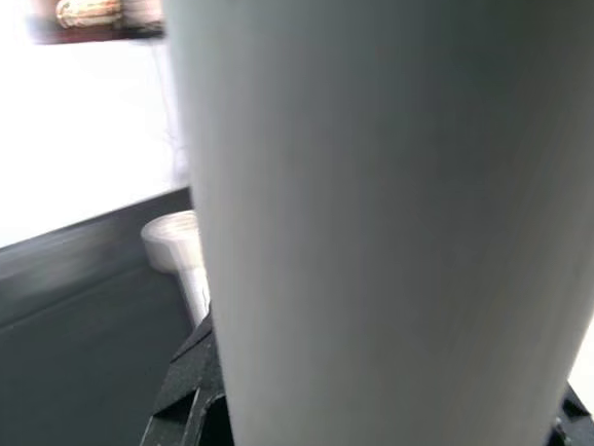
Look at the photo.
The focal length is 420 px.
Depth reading at the spot at x=514, y=170? (in cm) A rough figure will do. Digits only.
4
depth from camera for the spot at x=349, y=325
(in cm) A rough figure will do. Digits only.
5
distance from camera to the spot at x=248, y=94? (in cm) A rough figure will do. Digits only.
4
Distance of the spot at x=225, y=394 from camera < 12 centimetres?
yes
What depth does the camera see the spot at x=409, y=181 at? (in cm) A rough figure will do. Digits only.
4
Range to the spot at x=197, y=59? (in cm) A rough figure will do. Digits only.
5
